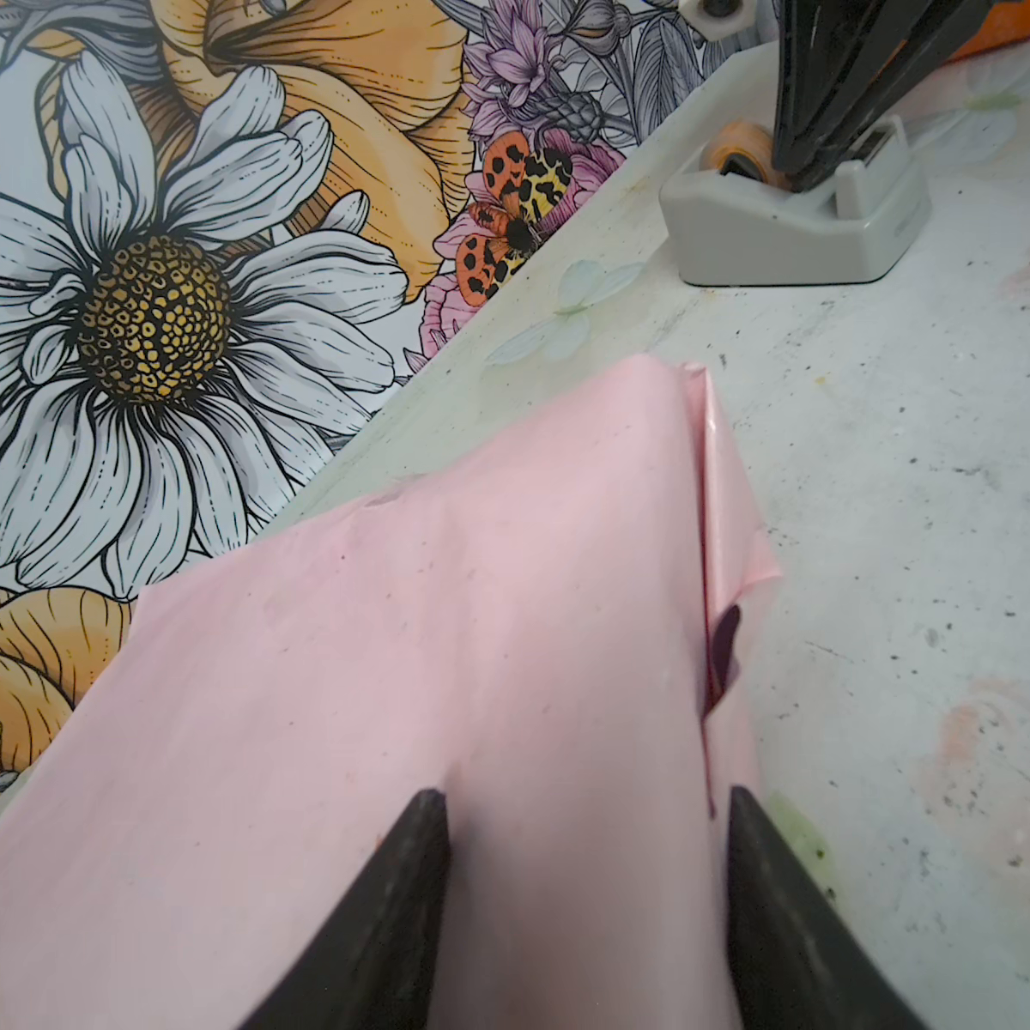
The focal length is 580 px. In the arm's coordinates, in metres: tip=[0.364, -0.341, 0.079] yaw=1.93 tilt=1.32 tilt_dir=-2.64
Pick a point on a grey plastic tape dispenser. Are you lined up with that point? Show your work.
Grey plastic tape dispenser: pixel (788, 233)
Where the gripper would land if it went straight down: (579, 830)
Error right in the picture ≈ 0.086 m
Error up in the picture ≈ 0.230 m
Picture right, in the arm's axes = (cos(yaw), sin(yaw)) = (cos(1.93), sin(1.93)) = (-0.352, 0.936)
Picture up, in the arm's axes = (-sin(yaw), cos(yaw)) = (-0.936, -0.352)
Move = error right × picture right + error up × picture up = 0.086 × (-0.352, 0.936) + 0.230 × (-0.936, -0.352) = (-0.246, 0.000) m
Target = tip + move = (0.364, -0.341) + (-0.246, 0.000) = (0.118, -0.341) m
Length of the move = √((-0.246)² + 0.000²) = 0.246 m
Lined up (within 0.02 m)? 0.246 ≥ 0.02, so no
